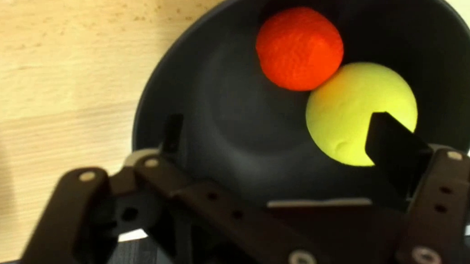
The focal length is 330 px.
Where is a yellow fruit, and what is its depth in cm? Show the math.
Position in the image: (366, 89)
Endpoints: (319, 147), (402, 77)
Size in pixels = √((402 - 319)² + (147 - 77)²) = 109 px
Actual size ≈ 5.8 cm
Distance = focal length × actual size / size in pixels = 330 × 5.8 / 109 = 17.6 cm
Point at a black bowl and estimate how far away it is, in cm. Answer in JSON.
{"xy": [250, 148], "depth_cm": 22.9}
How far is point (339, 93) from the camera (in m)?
0.18
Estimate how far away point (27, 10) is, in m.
0.18
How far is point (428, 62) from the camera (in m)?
0.16
